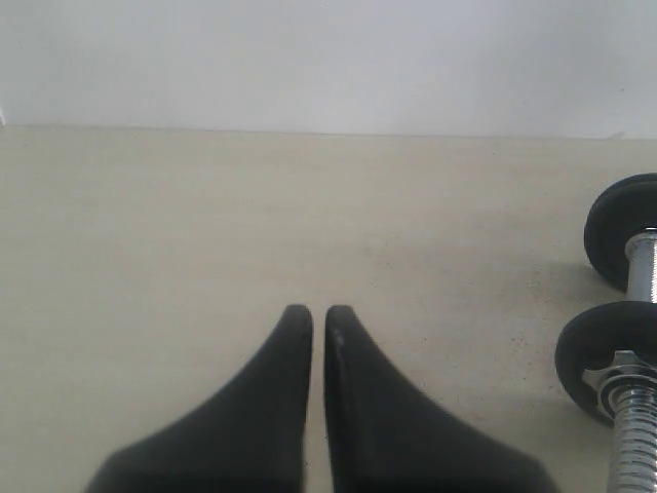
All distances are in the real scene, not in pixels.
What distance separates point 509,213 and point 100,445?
1.318 feet

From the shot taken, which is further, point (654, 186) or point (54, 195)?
point (54, 195)

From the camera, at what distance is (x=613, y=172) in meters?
0.577

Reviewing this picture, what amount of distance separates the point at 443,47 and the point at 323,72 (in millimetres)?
147

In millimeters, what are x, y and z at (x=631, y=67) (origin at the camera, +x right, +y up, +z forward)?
(362, 185, 606)

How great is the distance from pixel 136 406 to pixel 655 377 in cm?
29.4

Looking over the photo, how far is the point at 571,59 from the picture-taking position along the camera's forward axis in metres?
0.605

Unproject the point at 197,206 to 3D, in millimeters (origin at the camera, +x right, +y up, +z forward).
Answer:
(-133, 17, 521)

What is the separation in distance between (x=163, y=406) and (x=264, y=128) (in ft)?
1.414

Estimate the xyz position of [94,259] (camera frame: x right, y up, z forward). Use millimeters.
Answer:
(-204, -31, 447)

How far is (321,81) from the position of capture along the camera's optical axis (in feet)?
2.085

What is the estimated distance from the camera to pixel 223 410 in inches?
3.00

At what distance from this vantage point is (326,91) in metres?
0.643

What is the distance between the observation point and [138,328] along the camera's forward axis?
1.233 feet

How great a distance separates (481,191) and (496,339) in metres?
0.219

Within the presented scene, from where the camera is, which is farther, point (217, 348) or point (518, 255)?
point (518, 255)

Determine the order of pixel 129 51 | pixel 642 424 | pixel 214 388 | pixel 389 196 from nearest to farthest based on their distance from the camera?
pixel 642 424, pixel 214 388, pixel 389 196, pixel 129 51

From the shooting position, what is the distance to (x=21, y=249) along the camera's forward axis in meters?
0.460

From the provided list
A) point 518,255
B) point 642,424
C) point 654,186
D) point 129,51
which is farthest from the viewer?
point 129,51

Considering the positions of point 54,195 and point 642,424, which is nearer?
point 642,424

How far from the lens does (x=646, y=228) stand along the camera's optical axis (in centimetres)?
38.5

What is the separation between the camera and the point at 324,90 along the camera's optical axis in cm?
64.2

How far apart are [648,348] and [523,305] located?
13.1 cm
